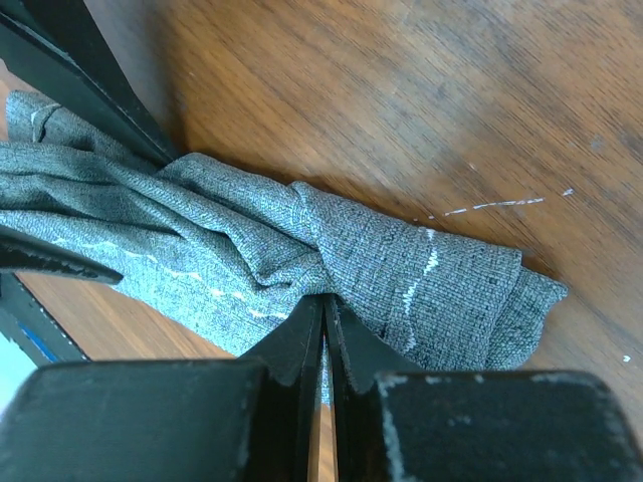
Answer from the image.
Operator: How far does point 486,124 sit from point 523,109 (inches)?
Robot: About 0.4 inches apart.
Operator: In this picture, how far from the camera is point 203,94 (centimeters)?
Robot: It's roughly 14.9 centimeters from the lens.
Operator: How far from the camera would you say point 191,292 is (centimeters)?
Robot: About 17.0 centimeters from the camera.
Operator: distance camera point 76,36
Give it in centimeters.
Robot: Somewhere near 11.0 centimeters.
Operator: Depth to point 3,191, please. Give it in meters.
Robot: About 0.174 meters from the camera.
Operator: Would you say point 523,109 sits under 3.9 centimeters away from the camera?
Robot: nope
